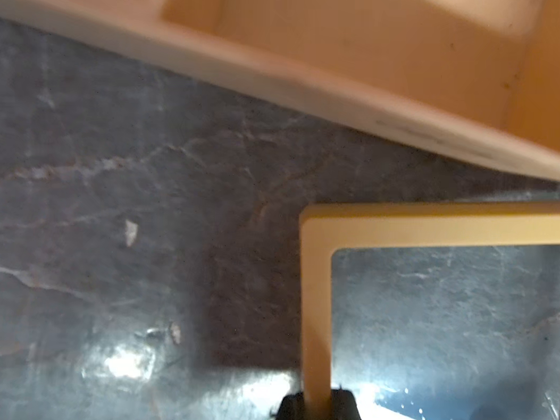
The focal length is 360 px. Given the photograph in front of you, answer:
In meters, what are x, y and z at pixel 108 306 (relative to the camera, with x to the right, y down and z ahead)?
(-0.045, 0.024, 0.102)

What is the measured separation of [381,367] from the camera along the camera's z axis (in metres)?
0.112

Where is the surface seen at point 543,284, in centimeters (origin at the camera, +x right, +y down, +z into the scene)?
(8.9, 2.3, 11.2)

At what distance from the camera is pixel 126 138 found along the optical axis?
0.311ft

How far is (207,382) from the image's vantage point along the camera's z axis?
0.355 feet

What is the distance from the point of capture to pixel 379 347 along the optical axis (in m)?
0.111

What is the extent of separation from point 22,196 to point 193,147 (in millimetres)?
43

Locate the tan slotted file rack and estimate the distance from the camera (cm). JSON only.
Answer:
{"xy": [362, 29], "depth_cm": 8.5}

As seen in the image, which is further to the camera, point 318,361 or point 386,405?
point 386,405

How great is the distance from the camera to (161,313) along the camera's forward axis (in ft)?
0.340

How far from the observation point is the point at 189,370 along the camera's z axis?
0.107 m

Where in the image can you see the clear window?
(473, 224)

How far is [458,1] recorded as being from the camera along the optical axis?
86mm

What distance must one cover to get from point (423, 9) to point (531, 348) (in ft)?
0.359

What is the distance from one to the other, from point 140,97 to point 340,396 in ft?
0.281

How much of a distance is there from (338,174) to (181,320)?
5.9 cm

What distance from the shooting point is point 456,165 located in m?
0.102
